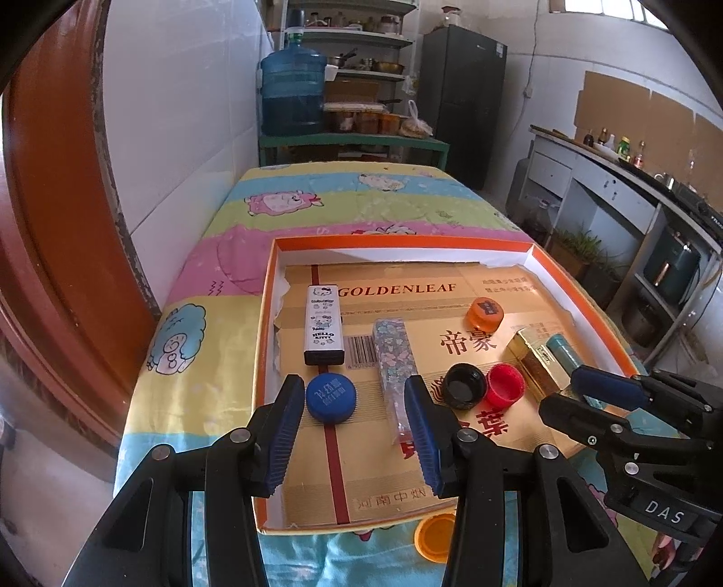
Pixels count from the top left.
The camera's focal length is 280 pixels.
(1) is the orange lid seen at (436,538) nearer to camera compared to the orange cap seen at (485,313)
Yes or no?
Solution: Yes
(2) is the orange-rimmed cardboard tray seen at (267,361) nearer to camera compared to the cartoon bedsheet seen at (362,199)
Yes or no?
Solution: Yes
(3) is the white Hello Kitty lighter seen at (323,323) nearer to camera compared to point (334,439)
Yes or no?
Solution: No
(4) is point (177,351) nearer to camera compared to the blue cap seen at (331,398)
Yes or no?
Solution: No
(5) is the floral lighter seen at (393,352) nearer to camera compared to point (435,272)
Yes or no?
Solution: Yes
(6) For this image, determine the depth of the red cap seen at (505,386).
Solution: Roughly 172 mm
